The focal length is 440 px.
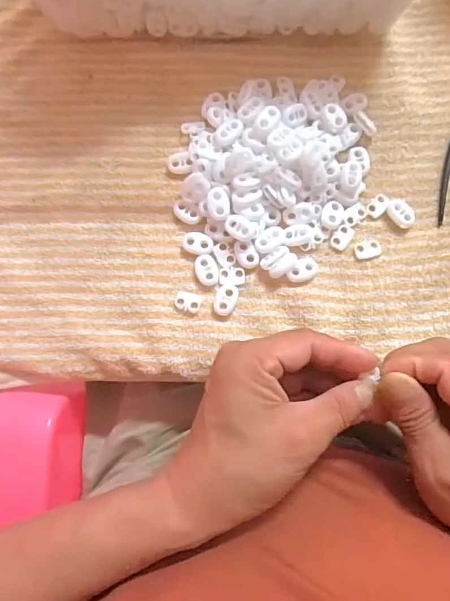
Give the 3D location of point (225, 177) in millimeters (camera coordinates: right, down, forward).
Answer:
(0, -87, 315)

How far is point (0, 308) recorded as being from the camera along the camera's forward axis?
313 millimetres

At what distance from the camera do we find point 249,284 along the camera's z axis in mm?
314

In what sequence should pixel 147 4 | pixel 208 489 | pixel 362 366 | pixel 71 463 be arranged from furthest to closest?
pixel 71 463
pixel 147 4
pixel 362 366
pixel 208 489

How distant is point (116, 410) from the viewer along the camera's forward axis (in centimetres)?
35.0

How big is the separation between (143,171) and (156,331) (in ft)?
0.395

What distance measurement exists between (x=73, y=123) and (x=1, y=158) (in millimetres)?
60

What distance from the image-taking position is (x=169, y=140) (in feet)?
1.092

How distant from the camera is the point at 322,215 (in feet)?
1.039

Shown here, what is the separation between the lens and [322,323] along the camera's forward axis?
307mm

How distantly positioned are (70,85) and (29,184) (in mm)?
86

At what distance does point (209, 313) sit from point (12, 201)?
168 mm

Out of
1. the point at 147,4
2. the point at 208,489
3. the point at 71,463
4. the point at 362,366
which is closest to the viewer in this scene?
the point at 208,489

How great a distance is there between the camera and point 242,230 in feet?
1.003

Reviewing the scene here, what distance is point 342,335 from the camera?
30.8 cm

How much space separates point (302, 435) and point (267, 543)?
64 millimetres

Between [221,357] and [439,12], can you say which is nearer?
[221,357]

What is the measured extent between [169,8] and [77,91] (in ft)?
0.308

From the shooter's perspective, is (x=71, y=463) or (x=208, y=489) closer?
(x=208, y=489)

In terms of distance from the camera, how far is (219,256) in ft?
1.037

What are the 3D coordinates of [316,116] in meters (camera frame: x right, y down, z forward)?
(0.068, -0.135, 0.325)

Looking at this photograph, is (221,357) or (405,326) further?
(405,326)

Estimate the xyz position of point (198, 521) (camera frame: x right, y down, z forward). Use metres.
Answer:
(-0.013, 0.110, 0.221)
